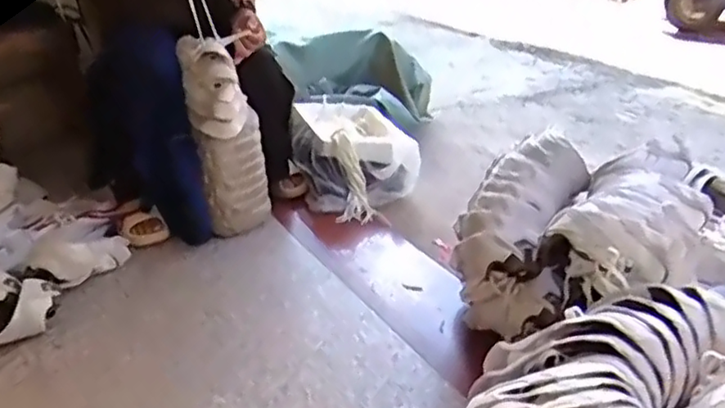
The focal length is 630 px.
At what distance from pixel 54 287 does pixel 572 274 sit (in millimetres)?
1003

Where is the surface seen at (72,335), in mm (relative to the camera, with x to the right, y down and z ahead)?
(-569, 258, 1244)

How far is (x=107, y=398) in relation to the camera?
1.038 meters

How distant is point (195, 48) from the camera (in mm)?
1390

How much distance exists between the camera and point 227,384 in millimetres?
1139

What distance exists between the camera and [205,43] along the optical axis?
1387mm

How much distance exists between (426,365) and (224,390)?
367 mm

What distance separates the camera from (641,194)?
41.92 inches

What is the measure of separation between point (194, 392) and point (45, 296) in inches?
15.04

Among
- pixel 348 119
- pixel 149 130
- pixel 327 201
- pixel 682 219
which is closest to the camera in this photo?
pixel 682 219

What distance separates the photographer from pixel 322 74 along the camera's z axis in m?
2.174

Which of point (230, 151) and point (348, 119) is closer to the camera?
point (230, 151)

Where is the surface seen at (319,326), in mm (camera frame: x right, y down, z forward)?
(-87, 247, 1279)

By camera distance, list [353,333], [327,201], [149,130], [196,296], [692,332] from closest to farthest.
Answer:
[692,332]
[353,333]
[196,296]
[149,130]
[327,201]

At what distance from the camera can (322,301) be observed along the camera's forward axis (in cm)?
134.3

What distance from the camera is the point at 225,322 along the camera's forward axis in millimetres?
1276

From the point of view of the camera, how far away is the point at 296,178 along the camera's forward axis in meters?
1.727

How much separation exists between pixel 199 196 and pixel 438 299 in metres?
0.614

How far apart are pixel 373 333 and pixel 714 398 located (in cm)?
62.6

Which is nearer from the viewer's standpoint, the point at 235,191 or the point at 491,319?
the point at 491,319

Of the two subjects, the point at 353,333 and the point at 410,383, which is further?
the point at 353,333

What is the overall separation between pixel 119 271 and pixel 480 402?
983 millimetres

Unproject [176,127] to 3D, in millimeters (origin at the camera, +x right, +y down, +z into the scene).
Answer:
(-433, -178, 1475)
